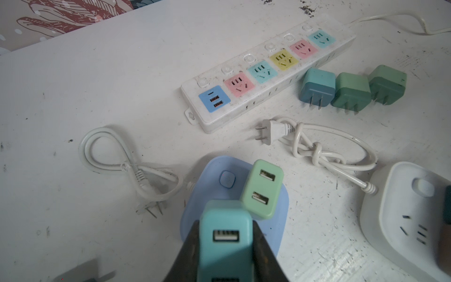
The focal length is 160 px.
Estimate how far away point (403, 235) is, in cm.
14.8
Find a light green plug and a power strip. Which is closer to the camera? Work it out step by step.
Light green plug: pixel (262, 189), depth ≈ 12.4 cm
Power strip: pixel (266, 73), depth ≈ 23.6 cm
Depths: 12.4 < 23.6
Closer to the camera: light green plug
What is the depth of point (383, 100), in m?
0.238
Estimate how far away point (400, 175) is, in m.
0.172
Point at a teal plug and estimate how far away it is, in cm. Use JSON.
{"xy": [224, 256], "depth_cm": 7.3}
